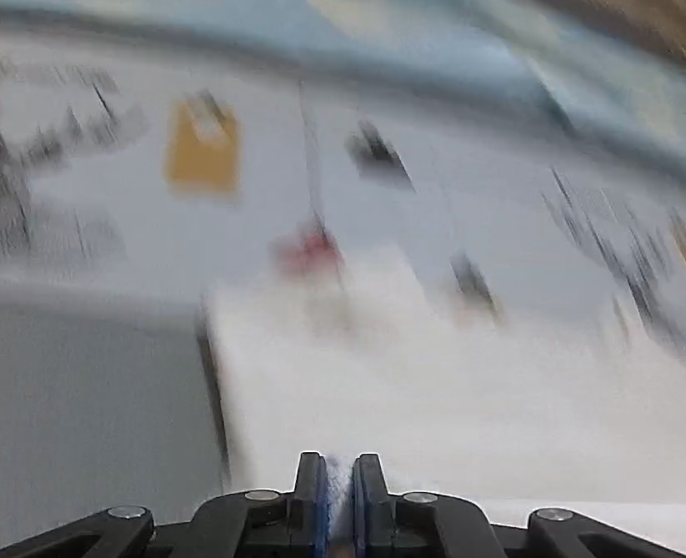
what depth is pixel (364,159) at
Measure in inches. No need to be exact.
24
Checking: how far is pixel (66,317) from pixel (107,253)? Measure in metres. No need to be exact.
0.06
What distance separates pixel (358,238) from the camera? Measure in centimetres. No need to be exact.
53
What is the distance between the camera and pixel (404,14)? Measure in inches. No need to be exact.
31
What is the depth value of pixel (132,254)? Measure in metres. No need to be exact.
0.44
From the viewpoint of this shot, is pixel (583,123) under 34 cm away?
Nope.
